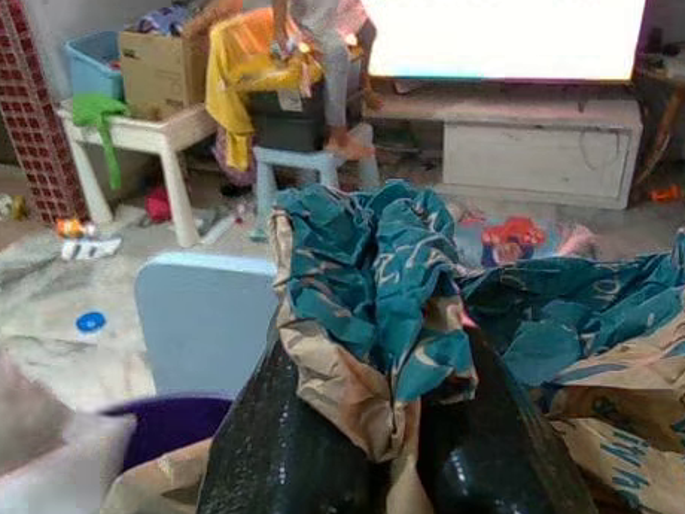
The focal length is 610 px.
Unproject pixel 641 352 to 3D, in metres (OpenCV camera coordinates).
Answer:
(0.044, 0.014, 0.091)

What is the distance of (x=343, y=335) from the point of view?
6.8cm

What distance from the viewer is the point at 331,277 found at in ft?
0.267

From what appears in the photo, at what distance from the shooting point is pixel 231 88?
1.642m

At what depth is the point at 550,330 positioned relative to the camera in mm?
112

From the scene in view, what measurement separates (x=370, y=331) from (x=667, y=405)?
44mm

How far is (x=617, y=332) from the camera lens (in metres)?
0.104

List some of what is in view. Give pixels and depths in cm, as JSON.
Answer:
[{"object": "crumpled brown-and-teal paper wrapper", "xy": [380, 279], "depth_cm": 7.9}]

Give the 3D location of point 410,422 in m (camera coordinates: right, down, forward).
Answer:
(0.007, 0.017, 0.061)

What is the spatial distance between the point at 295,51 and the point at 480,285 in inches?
60.71

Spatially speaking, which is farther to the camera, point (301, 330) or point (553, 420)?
point (553, 420)

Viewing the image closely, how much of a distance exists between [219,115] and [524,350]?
1.684m

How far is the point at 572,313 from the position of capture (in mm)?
114

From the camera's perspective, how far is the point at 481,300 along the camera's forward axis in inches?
4.78

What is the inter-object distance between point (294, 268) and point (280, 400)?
24mm

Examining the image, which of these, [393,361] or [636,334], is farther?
[636,334]

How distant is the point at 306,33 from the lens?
1.592m

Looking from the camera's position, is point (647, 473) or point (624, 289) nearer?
point (647, 473)
